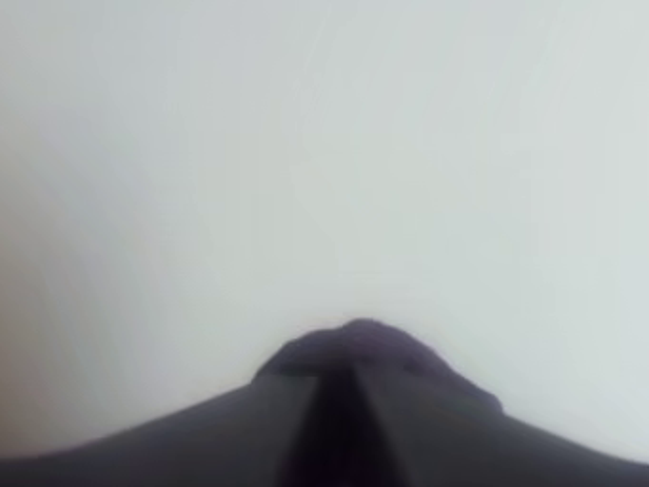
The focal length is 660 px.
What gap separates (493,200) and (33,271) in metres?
0.495

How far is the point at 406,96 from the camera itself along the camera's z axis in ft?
1.832

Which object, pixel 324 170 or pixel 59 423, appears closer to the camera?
pixel 324 170

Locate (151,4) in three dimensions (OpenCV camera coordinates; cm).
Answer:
(-16.6, -22.4, 57.5)

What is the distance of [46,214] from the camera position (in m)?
0.659

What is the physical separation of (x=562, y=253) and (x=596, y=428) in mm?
200

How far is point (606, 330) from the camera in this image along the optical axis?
58.5 centimetres

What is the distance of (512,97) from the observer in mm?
541

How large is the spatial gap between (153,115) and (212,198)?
99 millimetres

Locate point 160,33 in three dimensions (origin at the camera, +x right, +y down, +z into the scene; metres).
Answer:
(-0.156, -0.197, 0.582)

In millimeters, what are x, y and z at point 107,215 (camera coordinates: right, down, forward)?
(-222, -26, 645)

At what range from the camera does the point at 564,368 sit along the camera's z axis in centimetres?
60.4

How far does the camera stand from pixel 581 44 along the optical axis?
1.694 ft

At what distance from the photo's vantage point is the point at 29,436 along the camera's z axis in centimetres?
75.6

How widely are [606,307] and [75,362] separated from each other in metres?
0.571

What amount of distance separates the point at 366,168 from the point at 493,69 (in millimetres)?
144

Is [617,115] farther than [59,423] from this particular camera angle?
No

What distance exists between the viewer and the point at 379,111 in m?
0.567

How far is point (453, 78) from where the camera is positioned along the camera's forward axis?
21.50 inches

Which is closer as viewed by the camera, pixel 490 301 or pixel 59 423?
pixel 490 301

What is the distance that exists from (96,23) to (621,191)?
524 mm
